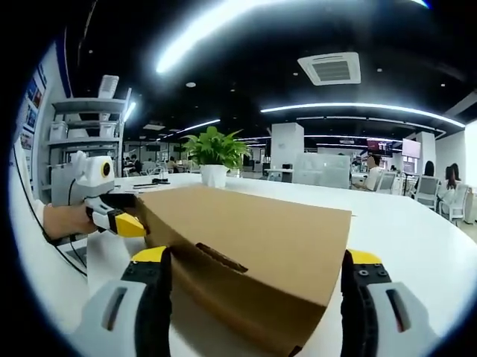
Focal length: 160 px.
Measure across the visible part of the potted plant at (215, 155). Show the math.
Real span ≈ 27.2 cm
Endpoints: (198, 164), (242, 142)
Span in pixels = √((242 - 198)² + (164 - 142)²) = 49 px
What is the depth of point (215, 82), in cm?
272.8
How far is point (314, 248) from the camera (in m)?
0.089
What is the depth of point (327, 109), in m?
3.778
